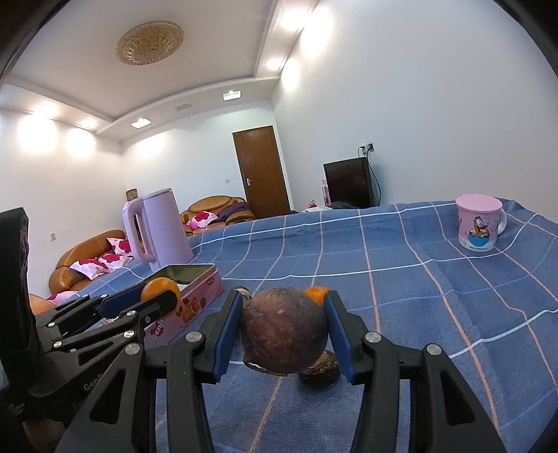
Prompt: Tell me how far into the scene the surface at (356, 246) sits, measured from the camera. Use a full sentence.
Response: The depth of the surface at (356, 246) is 0.41 m.

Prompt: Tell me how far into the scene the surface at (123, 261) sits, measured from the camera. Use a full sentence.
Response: The depth of the surface at (123, 261) is 2.14 m.

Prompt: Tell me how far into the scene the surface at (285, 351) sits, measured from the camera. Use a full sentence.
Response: The depth of the surface at (285, 351) is 0.09 m.

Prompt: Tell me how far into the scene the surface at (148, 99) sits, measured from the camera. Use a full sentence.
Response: The depth of the surface at (148, 99) is 2.59 m.

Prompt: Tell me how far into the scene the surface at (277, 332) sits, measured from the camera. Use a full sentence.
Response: The depth of the surface at (277, 332) is 0.09 m.

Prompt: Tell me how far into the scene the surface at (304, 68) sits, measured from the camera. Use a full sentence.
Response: The depth of the surface at (304, 68) is 2.09 m.

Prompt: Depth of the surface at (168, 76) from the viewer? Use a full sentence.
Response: The range from the camera to the surface at (168, 76) is 2.21 m.

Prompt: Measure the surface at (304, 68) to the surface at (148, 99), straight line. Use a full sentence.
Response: Measured in 3D, the distance from the surface at (304, 68) to the surface at (148, 99) is 2.68 m.

